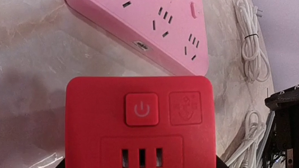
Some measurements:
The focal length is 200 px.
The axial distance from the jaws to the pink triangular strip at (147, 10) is 9 centimeters.
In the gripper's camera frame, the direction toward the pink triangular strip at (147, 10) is up.
